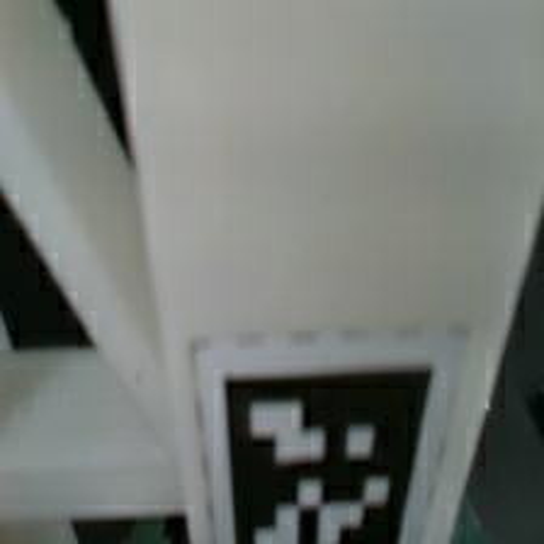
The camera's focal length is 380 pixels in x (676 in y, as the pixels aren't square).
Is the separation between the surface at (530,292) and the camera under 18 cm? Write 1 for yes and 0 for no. 0
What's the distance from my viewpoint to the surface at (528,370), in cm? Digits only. 26.1
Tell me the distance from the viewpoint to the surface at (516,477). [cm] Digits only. 22.4
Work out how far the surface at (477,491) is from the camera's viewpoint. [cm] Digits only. 21.5
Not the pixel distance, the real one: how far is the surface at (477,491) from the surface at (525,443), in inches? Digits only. 1.8
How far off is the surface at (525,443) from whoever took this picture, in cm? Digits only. 23.5
